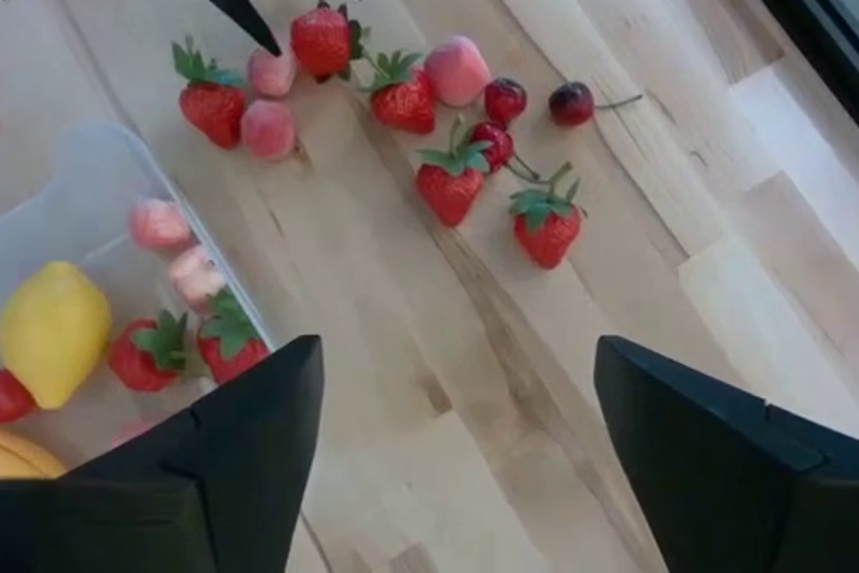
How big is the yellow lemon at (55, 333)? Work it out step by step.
Actual span ≈ 4.7 cm
Edge pixels: (14, 292), (93, 371)
Span in the image = sqrt((93 - 14)^2 + (371 - 292)^2) = 112 px
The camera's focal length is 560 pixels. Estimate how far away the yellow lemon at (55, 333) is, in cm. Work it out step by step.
Depth = focal length * actual span / span in the image = 560 * 4.7 / 112 = 23.5 cm
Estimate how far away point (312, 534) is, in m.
0.25
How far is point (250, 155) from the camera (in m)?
0.29
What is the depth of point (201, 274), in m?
0.25
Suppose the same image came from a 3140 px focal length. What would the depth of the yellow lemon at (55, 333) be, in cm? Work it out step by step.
Depth = focal length * actual span / span in the image = 3140 * 4.7 / 112 = 131.8 cm
